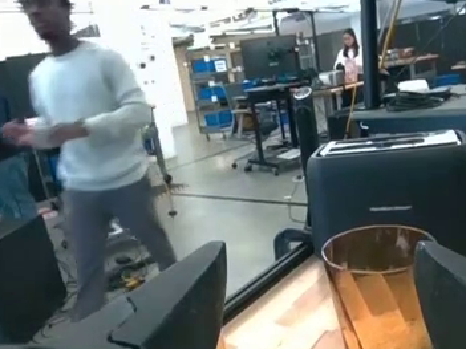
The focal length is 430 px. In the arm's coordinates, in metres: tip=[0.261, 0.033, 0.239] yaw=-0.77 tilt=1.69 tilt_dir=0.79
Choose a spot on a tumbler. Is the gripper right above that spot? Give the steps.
Tumbler: at (368, 254)
Where the gripper would land: below the image
Gap right in the image ≈ 0.051 m
Gap up in the image ≈ 0.252 m
Image right, in the arm's axes = (cos(yaw), sin(yaw)) = (cos(-0.77), sin(-0.77)) = (0.718, -0.696)
Image up, in the arm's axes = (-sin(yaw), cos(yaw)) = (0.696, 0.718)
Move = gap right × image right + gap up × image up = 0.051 × (0.718, -0.696) + 0.252 × (0.696, 0.718) = (0.212, 0.145) m
Goal = tip + move = (0.261, 0.033) + (0.212, 0.145) = (0.473, 0.178) m
Distance to move = √(0.212² + 0.145²) = 0.257 m
Lined up (within 0.02 m)? 0.257 ≥ 0.02, so no
